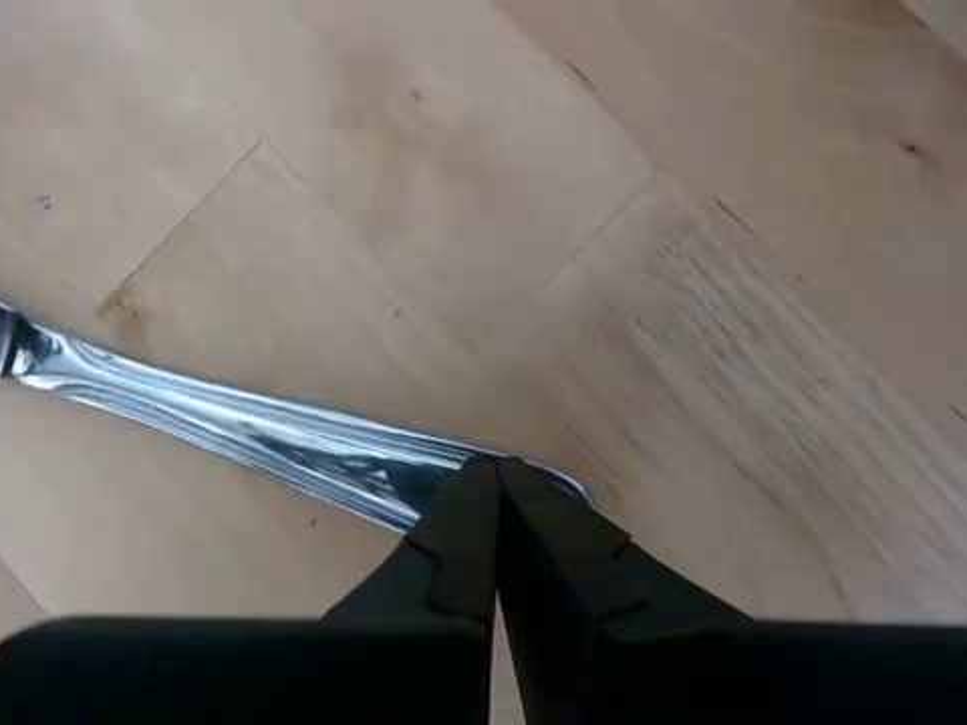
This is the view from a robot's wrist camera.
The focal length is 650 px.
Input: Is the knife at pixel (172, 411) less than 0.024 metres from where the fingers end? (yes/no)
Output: no
